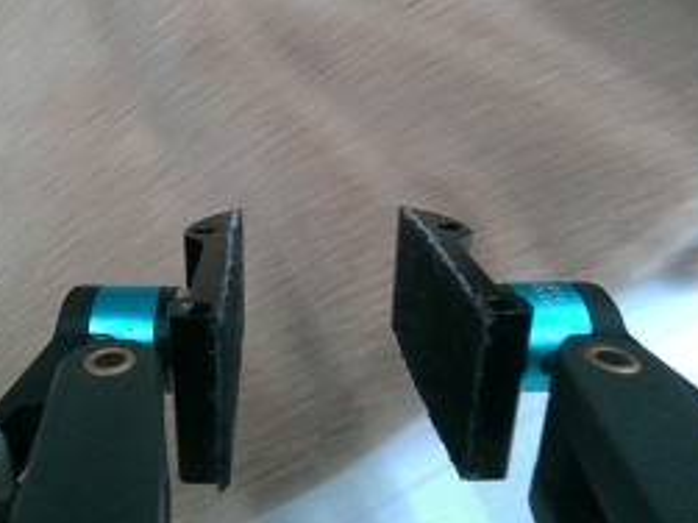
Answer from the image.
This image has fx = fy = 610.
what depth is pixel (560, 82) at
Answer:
About 18.0 cm
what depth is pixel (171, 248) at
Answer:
About 14.6 cm
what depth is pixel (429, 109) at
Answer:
About 17.1 cm
